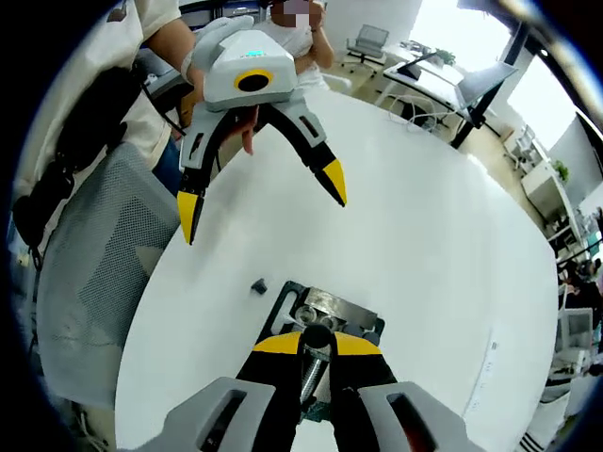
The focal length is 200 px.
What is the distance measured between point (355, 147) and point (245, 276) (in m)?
0.305

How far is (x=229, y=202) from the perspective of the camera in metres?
0.277

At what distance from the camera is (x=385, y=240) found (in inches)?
11.00

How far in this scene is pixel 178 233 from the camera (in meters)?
0.249

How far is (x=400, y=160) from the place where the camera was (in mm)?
357

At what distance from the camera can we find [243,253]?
25.0 cm

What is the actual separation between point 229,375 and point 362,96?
2.434m

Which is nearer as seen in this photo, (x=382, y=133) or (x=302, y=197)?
(x=302, y=197)

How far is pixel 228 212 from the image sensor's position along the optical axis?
27.1 centimetres

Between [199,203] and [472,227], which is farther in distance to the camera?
[472,227]

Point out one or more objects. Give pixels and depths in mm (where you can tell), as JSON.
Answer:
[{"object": "dark rubber stopper", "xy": [316, 334], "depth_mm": 120}, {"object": "loose stopper", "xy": [258, 285], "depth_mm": 225}, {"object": "office chair", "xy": [104, 282]}]

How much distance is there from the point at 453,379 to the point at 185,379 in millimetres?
395

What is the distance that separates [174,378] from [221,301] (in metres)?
0.138

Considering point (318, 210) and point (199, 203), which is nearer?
point (199, 203)

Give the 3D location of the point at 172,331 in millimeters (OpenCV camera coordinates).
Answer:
(-182, 122, 195)

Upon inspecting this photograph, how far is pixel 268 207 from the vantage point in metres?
0.280

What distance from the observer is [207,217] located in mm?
264

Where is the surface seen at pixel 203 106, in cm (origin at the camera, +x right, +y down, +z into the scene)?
(-9.8, -12.1, 13.4)
